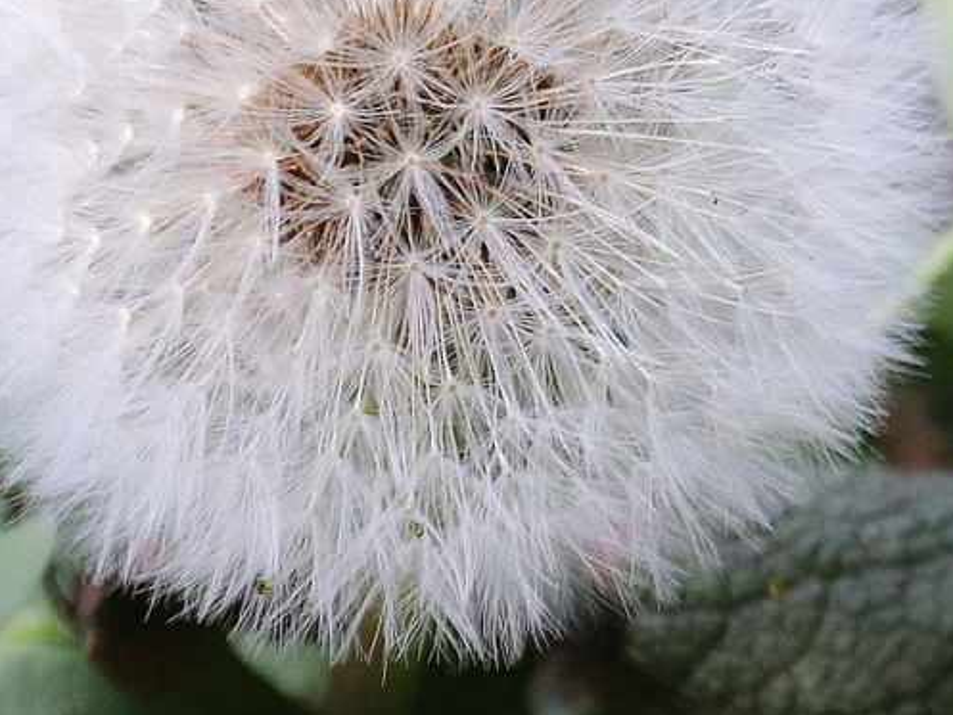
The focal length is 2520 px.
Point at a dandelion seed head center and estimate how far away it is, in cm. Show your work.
Location: (407, 146)
Edge pixels: (250, 183), (572, 115)
Apparent size = √((572 − 250)² + (183 − 115)²) = 329 px
Physical size ≈ 1.3 cm
Depth = focal length × physical size ÷ apparent size = 2520 × 1.3 ÷ 329 = 10.0 cm
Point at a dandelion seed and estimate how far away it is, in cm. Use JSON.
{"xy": [411, 152], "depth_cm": 10.0}
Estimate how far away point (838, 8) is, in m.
0.105
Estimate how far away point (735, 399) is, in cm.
10.2
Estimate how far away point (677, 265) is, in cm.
10.1
